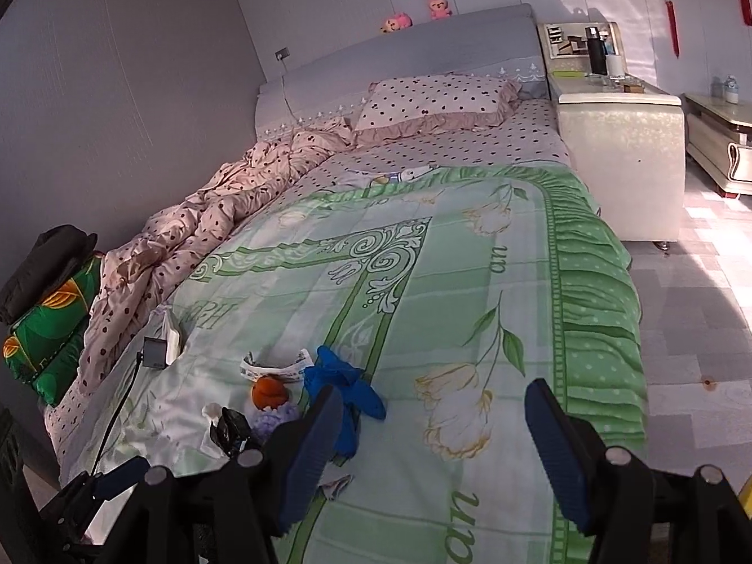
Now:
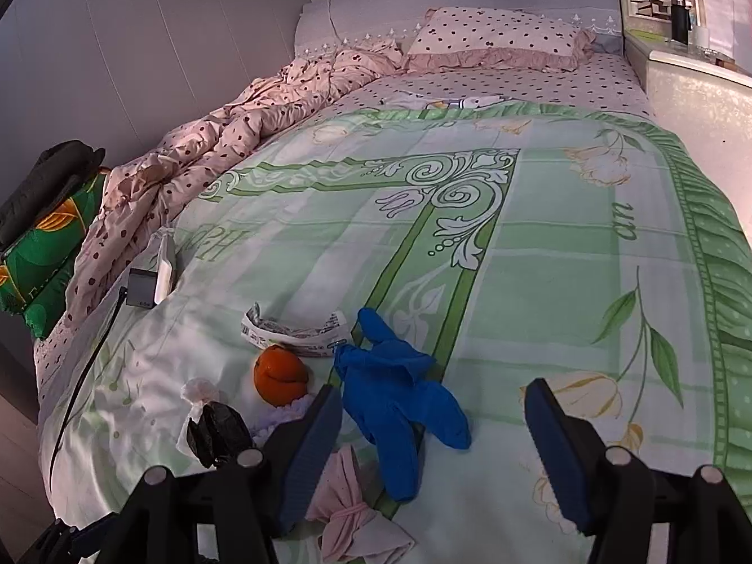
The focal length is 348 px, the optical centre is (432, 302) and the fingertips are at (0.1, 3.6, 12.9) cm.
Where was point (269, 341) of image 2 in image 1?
[260, 375]
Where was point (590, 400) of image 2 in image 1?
[457, 380]
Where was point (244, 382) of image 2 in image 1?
[245, 404]
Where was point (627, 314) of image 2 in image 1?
[489, 323]
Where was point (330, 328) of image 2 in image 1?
[299, 360]
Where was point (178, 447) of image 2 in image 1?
[202, 449]
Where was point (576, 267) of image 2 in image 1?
[458, 299]
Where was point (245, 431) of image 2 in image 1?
[248, 426]
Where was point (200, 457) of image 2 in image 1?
[222, 445]
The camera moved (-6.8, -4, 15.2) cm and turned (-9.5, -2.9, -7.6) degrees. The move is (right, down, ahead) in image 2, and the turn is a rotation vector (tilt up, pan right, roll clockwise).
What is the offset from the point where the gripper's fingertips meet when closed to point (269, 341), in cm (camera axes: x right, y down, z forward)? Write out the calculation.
Same point in image 1: (260, 375)
Lens distortion: too large to triangulate
Depth by eye ~ 30.1 cm
Right of the camera ~ -15.4 cm
Down from the camera ~ 3.7 cm
Offset = (right, down, depth) - fingertips = (-15.4, 3.7, 30.1) - (0.1, 3.6, 12.9) = (-15.5, 0.1, 17.2) cm
Would the fingertips close on that exact spot? no
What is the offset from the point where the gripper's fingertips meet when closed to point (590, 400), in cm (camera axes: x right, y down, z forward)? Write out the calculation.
Same point in image 1: (457, 380)
Lens distortion: too large to triangulate
Depth by eye ~ 20.9 cm
Right of the camera ~ 10.6 cm
Down from the camera ~ 6.6 cm
Offset = (right, down, depth) - fingertips = (10.6, 6.6, 20.9) - (0.1, 3.6, 12.9) = (10.5, 3.0, 8.0) cm
Would the fingertips close on that exact spot? no
